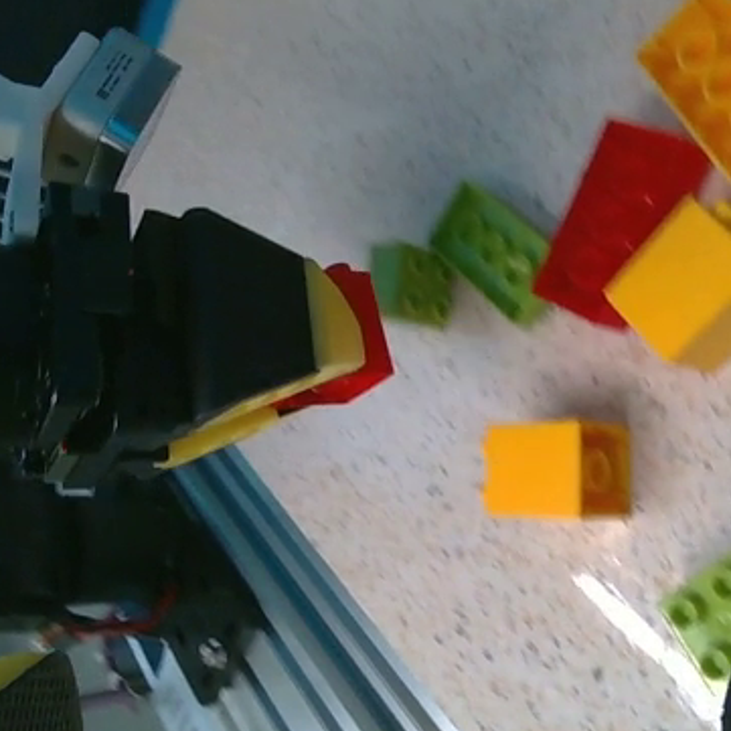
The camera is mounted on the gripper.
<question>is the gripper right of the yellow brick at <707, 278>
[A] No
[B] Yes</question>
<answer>[A] No</answer>
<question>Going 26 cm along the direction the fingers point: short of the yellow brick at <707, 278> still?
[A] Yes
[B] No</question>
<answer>[B] No</answer>
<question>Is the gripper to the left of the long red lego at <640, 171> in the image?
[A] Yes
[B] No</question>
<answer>[A] Yes</answer>
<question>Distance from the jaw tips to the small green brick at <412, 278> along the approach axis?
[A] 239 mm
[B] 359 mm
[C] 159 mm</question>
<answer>[A] 239 mm</answer>
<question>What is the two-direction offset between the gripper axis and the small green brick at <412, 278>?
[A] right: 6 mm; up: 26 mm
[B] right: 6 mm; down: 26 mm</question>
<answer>[B] right: 6 mm; down: 26 mm</answer>
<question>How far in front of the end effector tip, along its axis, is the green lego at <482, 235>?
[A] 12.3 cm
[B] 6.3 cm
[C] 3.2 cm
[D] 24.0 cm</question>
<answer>[D] 24.0 cm</answer>
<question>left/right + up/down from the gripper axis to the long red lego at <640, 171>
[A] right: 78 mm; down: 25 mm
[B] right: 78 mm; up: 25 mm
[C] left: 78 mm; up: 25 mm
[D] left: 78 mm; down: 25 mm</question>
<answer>[B] right: 78 mm; up: 25 mm</answer>
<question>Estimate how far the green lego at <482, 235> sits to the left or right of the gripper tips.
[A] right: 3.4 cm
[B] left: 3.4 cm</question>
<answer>[A] right: 3.4 cm</answer>
